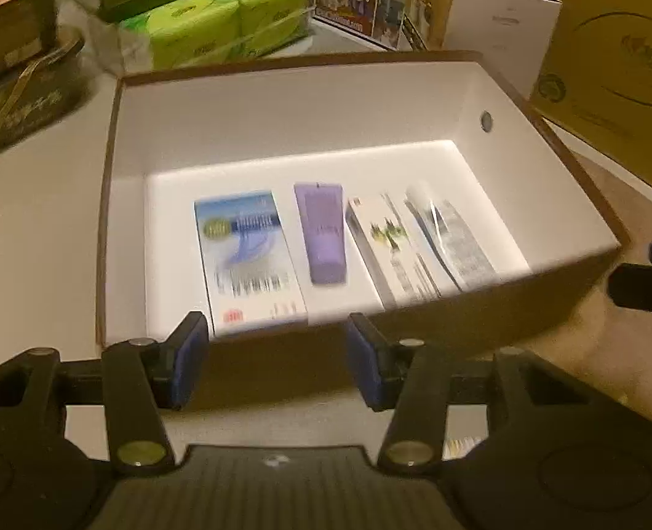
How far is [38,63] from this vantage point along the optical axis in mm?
399

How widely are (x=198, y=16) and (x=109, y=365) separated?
0.480 m

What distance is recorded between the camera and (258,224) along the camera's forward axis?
35.1 centimetres

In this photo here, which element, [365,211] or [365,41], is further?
[365,41]

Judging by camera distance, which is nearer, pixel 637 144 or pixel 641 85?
pixel 641 85

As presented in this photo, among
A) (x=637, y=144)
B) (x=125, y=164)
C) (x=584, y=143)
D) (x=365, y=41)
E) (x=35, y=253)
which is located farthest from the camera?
(x=365, y=41)

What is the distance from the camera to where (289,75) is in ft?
1.223

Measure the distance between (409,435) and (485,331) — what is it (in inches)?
9.86

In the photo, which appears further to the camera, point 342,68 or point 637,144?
point 637,144

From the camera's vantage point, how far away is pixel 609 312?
1.255 feet

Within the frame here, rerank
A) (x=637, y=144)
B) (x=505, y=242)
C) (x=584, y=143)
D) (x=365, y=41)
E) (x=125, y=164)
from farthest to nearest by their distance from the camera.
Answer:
(x=365, y=41) > (x=584, y=143) > (x=637, y=144) > (x=505, y=242) > (x=125, y=164)

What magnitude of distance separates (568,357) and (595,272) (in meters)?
0.100

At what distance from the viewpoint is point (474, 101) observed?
433 mm

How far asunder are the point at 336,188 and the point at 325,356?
212mm

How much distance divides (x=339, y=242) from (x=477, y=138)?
20.1cm

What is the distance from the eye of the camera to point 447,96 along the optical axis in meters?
0.439

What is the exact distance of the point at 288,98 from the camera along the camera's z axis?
1.288ft

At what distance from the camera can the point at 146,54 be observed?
1.436 feet

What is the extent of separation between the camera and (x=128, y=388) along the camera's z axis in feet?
0.264

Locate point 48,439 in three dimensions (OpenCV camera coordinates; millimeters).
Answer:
(-42, 29, 58)

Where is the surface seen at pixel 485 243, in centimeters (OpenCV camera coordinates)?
(15.0, -1.7, 41.6)

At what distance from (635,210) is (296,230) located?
413 mm

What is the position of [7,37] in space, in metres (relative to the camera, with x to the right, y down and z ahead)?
(-0.332, -0.232, 0.353)
